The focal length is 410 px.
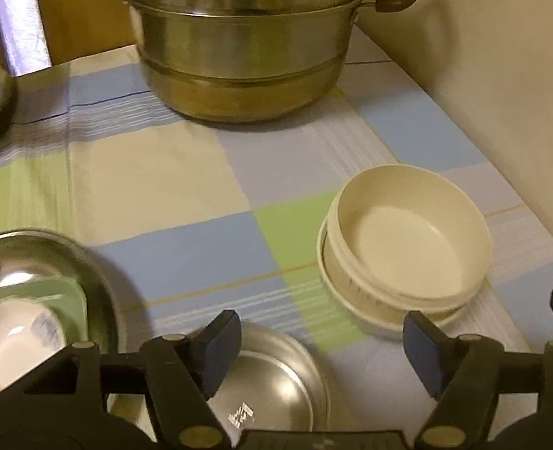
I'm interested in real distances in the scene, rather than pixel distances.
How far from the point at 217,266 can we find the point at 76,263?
0.389 ft

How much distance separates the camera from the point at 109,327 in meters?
0.280

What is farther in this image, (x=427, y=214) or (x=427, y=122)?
(x=427, y=122)

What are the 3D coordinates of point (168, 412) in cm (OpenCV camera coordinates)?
(-2.1, 3.4, 6.9)

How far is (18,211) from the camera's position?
0.367m

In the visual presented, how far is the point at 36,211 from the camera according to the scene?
36.9 centimetres

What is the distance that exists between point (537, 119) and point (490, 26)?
12.4cm

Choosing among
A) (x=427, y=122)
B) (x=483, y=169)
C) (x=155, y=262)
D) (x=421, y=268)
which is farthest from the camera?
(x=427, y=122)

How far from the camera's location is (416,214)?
0.321m

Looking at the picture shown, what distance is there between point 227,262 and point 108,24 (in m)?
0.412

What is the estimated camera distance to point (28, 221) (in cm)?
36.1

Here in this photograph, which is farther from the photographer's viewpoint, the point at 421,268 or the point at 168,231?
the point at 168,231

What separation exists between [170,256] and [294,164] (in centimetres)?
15.9

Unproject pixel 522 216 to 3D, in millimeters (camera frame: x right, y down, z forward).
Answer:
(267, -9, 395)

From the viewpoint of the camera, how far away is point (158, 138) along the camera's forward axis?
43.4 cm

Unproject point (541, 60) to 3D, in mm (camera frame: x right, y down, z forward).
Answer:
(272, -173, 343)

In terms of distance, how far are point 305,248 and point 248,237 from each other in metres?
0.051

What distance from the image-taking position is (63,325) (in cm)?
29.8

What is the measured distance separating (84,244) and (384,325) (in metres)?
0.266

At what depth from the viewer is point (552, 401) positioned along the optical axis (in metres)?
0.060

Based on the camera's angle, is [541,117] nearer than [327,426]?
No

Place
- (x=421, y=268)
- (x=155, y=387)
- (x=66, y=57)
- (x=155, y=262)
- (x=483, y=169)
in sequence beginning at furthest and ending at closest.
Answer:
(x=66, y=57) → (x=483, y=169) → (x=155, y=262) → (x=421, y=268) → (x=155, y=387)

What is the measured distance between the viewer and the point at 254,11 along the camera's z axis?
1.078 ft
